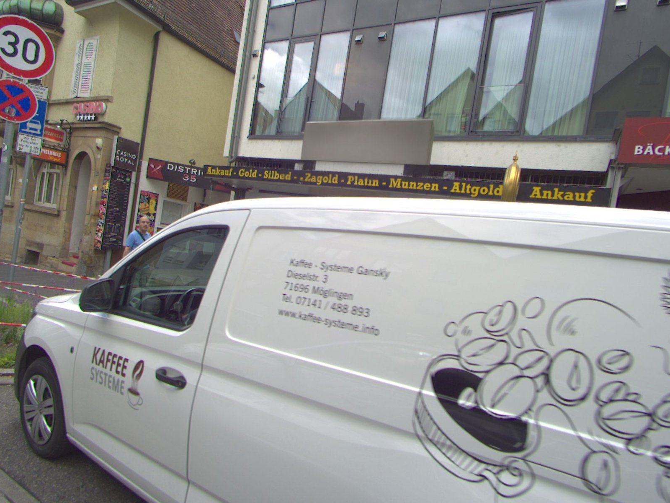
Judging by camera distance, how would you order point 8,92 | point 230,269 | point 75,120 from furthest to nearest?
point 75,120 → point 8,92 → point 230,269

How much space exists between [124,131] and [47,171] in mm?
3643

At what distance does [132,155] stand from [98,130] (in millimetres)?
1057

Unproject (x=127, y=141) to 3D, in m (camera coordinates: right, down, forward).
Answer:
(-5.76, -2.94, 11.43)

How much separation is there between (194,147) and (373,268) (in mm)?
13912

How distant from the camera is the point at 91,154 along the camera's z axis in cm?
1149

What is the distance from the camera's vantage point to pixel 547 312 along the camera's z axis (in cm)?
138

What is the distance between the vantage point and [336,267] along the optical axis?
144cm

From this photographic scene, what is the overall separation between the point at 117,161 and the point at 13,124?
24.9ft

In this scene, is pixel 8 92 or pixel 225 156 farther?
pixel 225 156

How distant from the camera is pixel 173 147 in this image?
43.2 feet

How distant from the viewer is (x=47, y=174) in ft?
43.6

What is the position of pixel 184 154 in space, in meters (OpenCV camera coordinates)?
(-4.95, -3.06, 13.57)

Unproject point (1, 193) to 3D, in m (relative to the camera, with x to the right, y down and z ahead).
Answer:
(-12.03, -2.02, 14.76)

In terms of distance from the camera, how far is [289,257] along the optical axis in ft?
5.77

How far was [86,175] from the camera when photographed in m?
12.4

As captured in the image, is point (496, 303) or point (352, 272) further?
point (496, 303)

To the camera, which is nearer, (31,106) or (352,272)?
(352,272)

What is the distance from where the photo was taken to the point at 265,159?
38.2 ft

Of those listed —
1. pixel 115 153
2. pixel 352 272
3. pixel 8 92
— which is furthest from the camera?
pixel 115 153

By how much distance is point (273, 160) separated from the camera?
38.4 feet

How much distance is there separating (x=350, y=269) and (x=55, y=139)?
1352cm

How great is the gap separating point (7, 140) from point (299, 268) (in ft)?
52.2
